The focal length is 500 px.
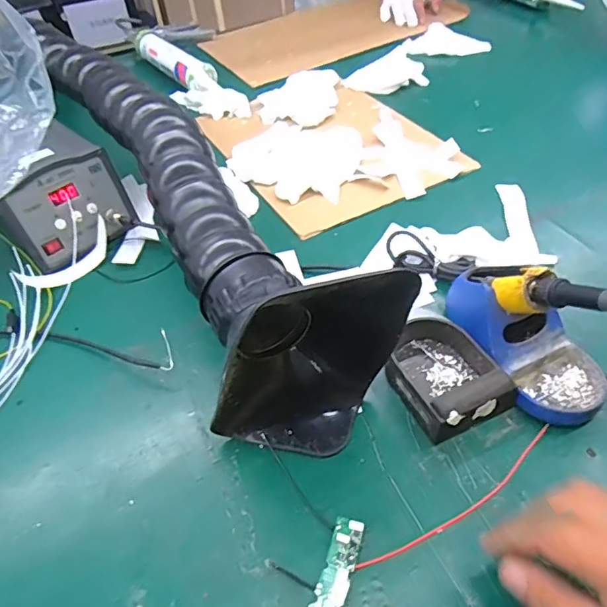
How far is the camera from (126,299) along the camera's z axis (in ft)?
1.739

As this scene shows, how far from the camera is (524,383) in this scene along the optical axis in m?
0.419

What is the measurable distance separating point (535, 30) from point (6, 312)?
1022 millimetres

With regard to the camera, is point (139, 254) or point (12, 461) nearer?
point (12, 461)

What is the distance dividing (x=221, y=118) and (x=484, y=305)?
0.543 m

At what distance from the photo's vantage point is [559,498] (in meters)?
0.281

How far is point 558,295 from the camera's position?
368mm

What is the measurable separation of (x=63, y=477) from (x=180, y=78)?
0.679 metres

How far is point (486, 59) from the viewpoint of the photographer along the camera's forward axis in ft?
2.885

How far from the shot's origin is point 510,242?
54.2cm

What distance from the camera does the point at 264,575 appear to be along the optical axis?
0.336 meters

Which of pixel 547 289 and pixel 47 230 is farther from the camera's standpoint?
pixel 47 230

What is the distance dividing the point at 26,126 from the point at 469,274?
0.497 metres

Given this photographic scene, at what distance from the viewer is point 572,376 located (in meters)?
0.412

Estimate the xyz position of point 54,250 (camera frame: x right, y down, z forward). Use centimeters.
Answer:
(-28.0, -6.0, 56.4)

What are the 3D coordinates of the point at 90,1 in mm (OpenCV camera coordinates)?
(-920, -1306, 2168)

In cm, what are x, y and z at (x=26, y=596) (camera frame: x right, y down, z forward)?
(-18.7, 19.8, 33.8)

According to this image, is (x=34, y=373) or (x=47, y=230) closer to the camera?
(x=34, y=373)

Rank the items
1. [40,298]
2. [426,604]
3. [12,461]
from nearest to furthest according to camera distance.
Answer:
[426,604]
[12,461]
[40,298]

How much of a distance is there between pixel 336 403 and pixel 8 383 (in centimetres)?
30.5

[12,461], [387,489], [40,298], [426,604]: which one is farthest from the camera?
[40,298]

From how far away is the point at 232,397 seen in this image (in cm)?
39.9

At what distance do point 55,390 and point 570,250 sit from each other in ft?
1.756
